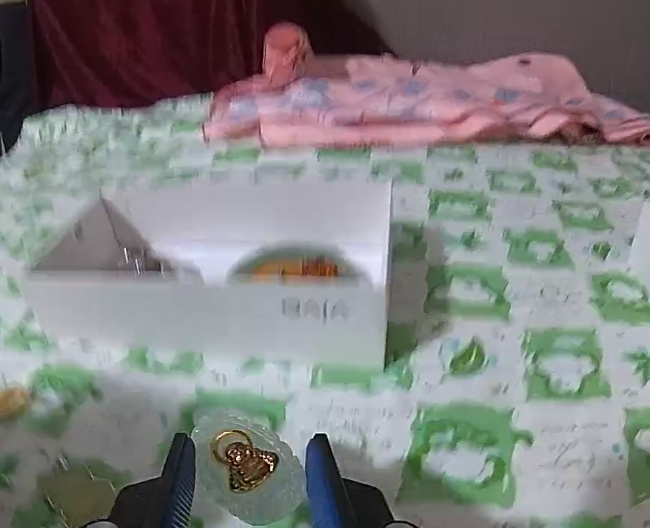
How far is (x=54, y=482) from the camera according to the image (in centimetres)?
14.4

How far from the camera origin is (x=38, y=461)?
0.499 ft

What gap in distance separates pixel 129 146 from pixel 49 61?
0.339 meters

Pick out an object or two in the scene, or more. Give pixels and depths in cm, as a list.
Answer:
- pale green bumpy holder (253,481): 11.5 cm

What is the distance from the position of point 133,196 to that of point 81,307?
0.094 m

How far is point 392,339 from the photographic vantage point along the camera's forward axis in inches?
8.00

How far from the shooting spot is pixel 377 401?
6.89 inches

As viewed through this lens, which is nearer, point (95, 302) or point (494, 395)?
point (494, 395)

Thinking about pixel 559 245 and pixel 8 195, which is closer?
pixel 559 245

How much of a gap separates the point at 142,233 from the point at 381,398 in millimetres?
193

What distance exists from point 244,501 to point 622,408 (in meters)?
0.159

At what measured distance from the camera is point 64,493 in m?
0.140

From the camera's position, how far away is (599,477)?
0.442 ft

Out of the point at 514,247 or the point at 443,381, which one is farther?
the point at 514,247

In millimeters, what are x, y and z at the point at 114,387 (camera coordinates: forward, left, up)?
(188, 96, -56)

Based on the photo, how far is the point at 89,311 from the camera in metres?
0.200

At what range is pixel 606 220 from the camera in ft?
0.932

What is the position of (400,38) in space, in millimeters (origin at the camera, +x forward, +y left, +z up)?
(707, -141, 388)
